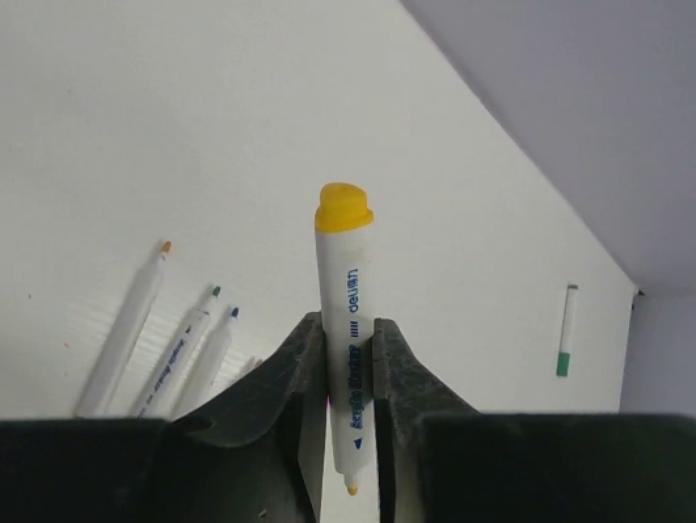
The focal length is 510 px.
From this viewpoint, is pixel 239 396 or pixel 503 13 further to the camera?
pixel 503 13

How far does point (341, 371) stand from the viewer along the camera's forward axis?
0.130 metres

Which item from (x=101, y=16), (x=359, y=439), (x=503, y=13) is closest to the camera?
(x=359, y=439)

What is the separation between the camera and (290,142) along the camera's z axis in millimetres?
375

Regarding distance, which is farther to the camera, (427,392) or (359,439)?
(359,439)

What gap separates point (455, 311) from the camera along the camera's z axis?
1.637 feet

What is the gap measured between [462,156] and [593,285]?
1.121 ft

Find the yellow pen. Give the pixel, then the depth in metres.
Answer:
(345,282), 0.118 metres

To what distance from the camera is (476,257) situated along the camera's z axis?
52.6 centimetres

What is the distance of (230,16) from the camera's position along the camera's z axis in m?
0.346

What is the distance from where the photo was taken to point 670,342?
0.811 metres

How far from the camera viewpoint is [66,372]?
0.272 meters

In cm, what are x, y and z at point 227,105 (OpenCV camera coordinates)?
(-7.9, -10.3, 34.2)

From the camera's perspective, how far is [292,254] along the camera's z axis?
14.70 inches

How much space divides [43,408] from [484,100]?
477mm

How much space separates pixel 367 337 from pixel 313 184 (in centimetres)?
27.4

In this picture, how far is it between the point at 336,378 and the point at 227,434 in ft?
0.212

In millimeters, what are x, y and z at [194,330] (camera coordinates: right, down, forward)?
(-93, 42, 314)
